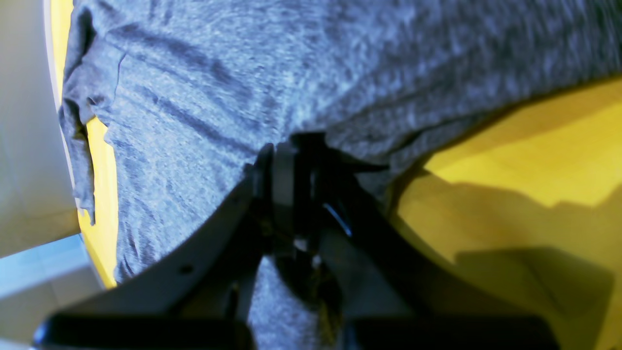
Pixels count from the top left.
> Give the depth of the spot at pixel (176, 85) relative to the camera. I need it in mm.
Looks like 194 mm.
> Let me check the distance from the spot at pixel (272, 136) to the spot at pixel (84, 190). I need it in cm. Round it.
Best guess: 56 cm.
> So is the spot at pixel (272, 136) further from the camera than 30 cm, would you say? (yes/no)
No.
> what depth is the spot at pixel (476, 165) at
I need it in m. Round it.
That's 0.09 m.
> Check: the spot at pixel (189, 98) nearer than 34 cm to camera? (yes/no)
Yes.
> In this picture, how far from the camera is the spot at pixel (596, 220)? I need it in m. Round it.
The spot at pixel (596, 220) sits about 0.08 m away.
